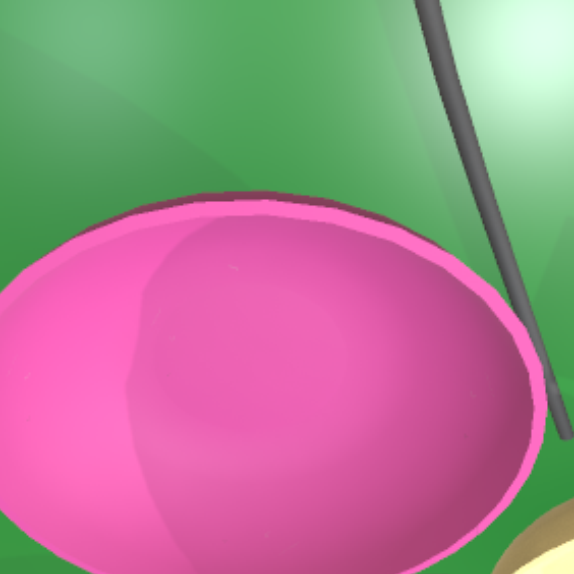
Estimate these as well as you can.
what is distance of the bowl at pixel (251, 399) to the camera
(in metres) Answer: 0.205 m or so.
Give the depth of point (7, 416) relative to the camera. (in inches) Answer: 6.7 in from the camera.
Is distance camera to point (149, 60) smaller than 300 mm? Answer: yes
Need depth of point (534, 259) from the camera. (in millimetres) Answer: Depth: 185 mm.
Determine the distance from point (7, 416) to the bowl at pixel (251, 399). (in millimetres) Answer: It comes to 74 mm.
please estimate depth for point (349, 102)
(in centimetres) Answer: Looks like 15.9 cm.
